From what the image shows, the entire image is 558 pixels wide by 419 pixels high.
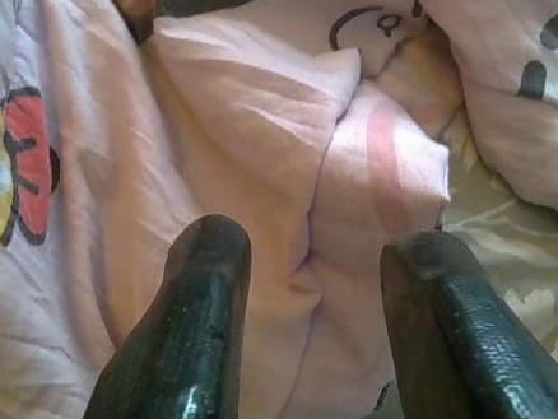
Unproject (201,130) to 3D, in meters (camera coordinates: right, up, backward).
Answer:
(-0.033, 0.033, -0.221)

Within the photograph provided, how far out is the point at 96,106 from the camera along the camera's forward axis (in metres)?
0.221

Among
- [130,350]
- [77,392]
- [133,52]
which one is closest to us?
[130,350]

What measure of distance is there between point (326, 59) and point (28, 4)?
0.130m

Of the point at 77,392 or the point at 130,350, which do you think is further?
the point at 77,392

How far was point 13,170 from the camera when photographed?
0.622 feet

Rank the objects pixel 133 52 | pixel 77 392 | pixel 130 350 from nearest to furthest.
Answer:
pixel 130 350, pixel 77 392, pixel 133 52

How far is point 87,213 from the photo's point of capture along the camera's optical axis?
0.217m

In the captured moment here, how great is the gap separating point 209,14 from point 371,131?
0.294 feet

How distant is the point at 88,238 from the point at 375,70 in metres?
0.160

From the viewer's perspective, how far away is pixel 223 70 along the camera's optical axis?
8.40 inches

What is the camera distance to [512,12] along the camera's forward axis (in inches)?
9.05

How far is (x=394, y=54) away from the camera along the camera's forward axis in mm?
270

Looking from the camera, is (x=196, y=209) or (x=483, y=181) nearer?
(x=196, y=209)

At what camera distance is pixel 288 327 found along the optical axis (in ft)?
0.718

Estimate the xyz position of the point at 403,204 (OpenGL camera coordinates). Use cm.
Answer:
(4.5, 0.2, -18.9)

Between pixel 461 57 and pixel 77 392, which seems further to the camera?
pixel 461 57

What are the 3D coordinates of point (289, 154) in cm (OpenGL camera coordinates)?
(0.4, 2.1, -20.1)

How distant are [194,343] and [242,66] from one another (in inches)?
6.61

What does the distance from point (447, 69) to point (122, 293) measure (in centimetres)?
19.2

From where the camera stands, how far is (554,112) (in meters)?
0.234

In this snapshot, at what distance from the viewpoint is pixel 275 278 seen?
0.216 metres

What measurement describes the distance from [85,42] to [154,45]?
0.096ft
